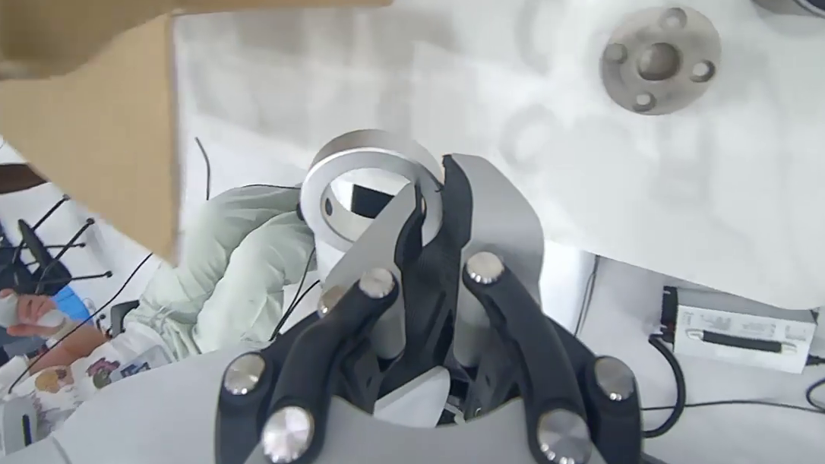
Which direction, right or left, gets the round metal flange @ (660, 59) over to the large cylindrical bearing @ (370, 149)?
left
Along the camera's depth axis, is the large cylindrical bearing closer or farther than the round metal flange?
closer
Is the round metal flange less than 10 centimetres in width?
yes
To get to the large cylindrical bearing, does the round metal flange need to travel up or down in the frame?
down
